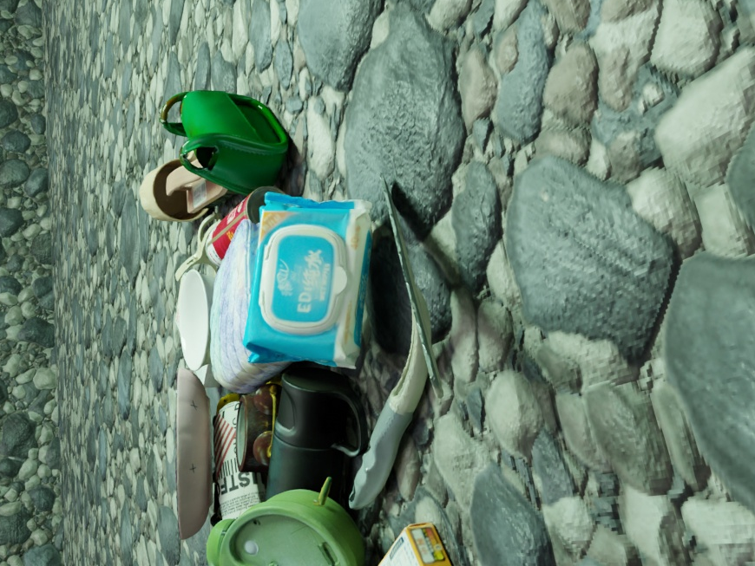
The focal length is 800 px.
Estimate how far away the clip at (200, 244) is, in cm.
102.2
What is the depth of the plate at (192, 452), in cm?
91.8
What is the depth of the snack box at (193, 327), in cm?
107.0
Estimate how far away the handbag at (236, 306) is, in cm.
76.6
